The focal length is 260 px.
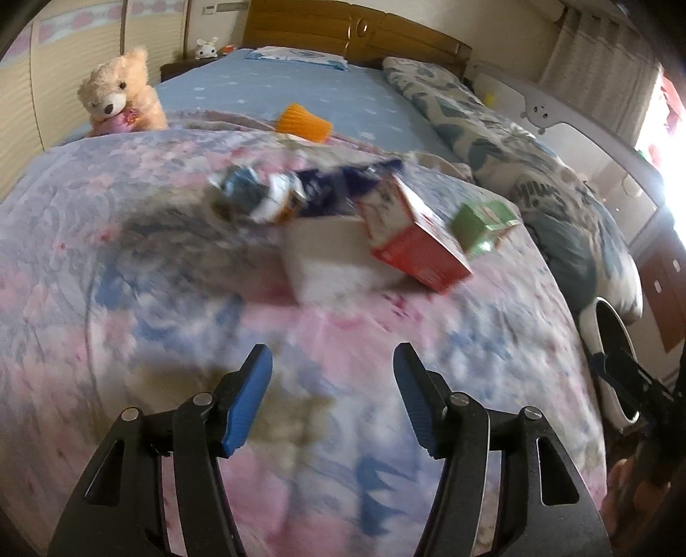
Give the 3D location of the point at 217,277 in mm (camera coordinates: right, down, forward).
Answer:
(-73, -2, 161)

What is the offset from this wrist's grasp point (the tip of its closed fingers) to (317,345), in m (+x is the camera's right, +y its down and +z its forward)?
(-0.007, 0.001, 0.017)

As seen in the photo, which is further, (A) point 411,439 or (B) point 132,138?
(B) point 132,138

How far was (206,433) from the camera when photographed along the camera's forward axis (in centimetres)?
6.0

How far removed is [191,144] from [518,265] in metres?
0.412

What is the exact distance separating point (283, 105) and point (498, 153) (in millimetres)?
590

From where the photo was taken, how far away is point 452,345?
16.5 centimetres

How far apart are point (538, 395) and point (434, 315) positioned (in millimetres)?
119

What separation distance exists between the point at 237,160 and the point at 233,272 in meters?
0.154

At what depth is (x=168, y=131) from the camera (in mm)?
276

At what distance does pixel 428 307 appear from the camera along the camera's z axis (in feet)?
0.593

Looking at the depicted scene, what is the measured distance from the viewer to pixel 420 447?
0.119 metres

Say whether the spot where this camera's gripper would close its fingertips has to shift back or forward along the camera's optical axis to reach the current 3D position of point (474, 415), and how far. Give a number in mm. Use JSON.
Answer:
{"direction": "back", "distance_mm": 67}

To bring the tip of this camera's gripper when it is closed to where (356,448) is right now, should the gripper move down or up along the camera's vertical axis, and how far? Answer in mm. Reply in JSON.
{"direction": "down", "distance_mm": 50}

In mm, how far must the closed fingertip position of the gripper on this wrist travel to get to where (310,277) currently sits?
42

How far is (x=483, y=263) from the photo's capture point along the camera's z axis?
0.228m

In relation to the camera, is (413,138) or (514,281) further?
(413,138)

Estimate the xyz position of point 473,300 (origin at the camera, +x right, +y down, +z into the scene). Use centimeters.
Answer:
(11.8, 1.6, 19.4)

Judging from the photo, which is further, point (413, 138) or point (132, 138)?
point (413, 138)

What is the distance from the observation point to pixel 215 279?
0.159 meters

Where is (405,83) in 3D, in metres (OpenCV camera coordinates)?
(0.401, -1.053, 1.075)

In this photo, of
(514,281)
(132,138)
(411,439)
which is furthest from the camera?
(132,138)

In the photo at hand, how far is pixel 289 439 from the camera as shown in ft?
0.368

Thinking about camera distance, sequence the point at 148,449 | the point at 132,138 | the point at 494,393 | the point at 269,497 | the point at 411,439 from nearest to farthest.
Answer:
1. the point at 148,449
2. the point at 269,497
3. the point at 411,439
4. the point at 494,393
5. the point at 132,138

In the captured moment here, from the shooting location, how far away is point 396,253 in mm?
143

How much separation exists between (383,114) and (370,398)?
2.868 feet

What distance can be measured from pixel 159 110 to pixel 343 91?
77.0 cm
